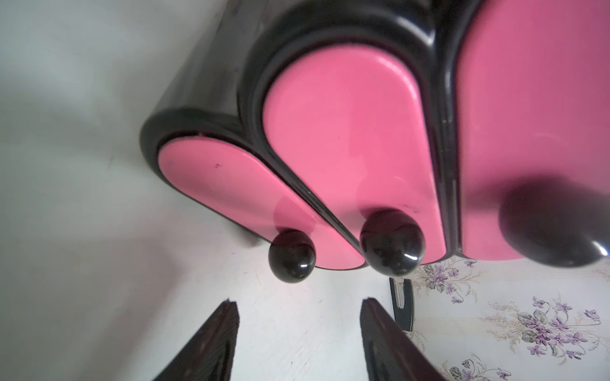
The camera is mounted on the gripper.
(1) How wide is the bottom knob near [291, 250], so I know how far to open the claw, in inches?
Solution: 1.1 in
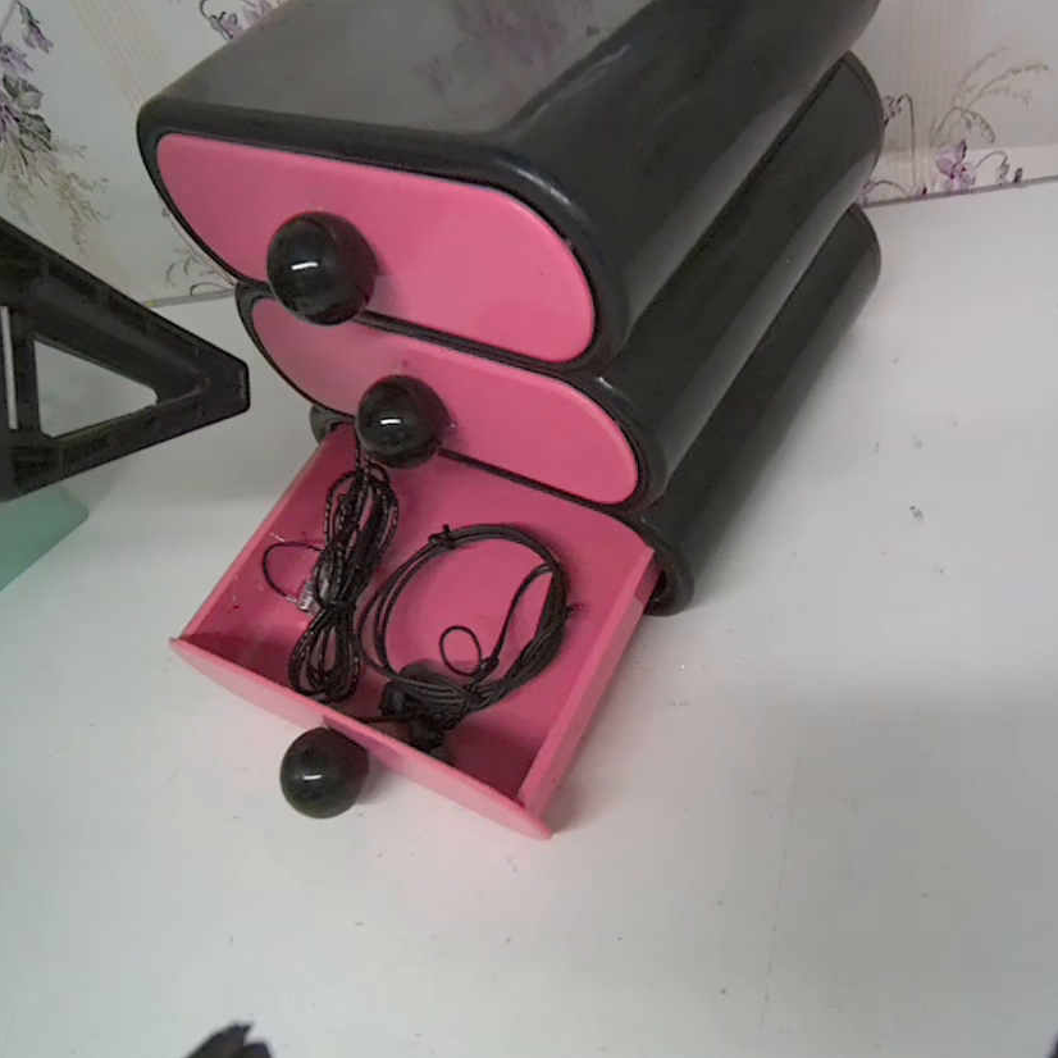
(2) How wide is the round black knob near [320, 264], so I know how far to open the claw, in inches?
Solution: 1.2 in
